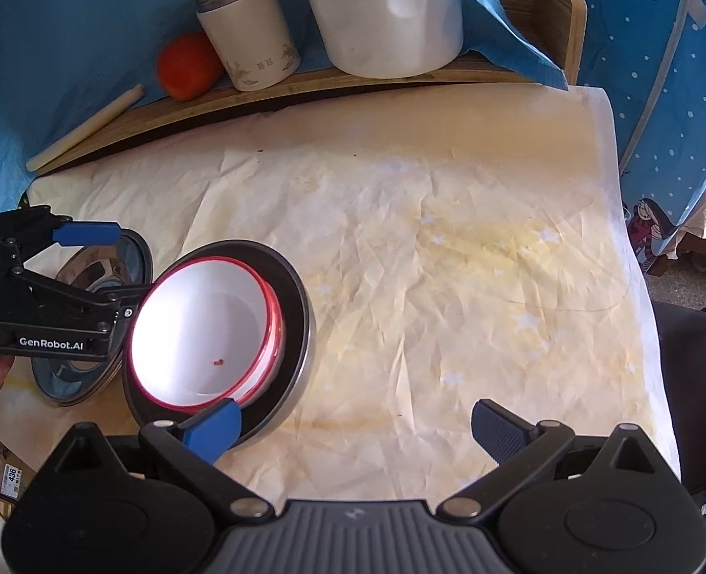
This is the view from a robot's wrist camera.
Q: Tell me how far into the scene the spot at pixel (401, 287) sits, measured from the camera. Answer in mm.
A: 229mm
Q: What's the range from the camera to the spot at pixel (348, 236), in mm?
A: 259mm
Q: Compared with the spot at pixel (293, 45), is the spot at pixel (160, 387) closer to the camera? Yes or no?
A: yes
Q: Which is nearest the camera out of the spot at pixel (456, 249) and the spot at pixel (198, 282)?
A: the spot at pixel (198, 282)
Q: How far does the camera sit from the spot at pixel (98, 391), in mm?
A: 217mm
